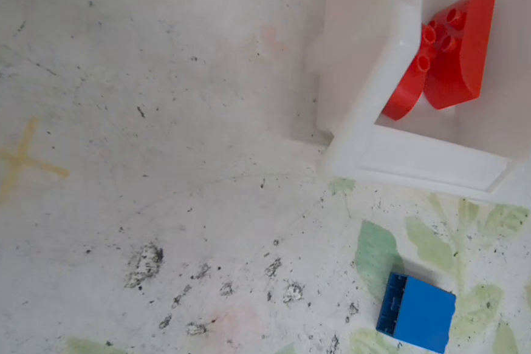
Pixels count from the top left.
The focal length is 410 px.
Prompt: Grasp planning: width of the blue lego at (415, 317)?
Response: 4.0 centimeters

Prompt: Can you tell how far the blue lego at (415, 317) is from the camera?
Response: 21.4 centimeters

